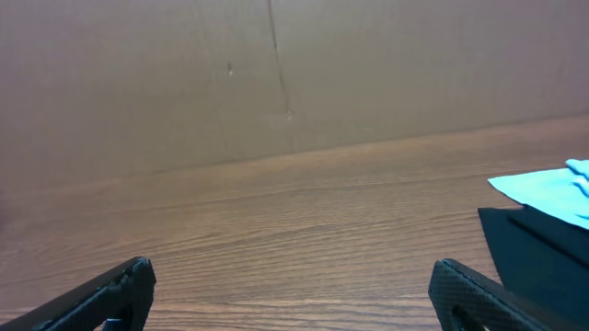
Before grasping the black garment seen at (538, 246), does the gripper need to go left? (Y/N) Answer: N
From the fingertips, how far forward (along the gripper axis) is the black garment? Tell me briefly. Answer: Still 16.8 centimetres.
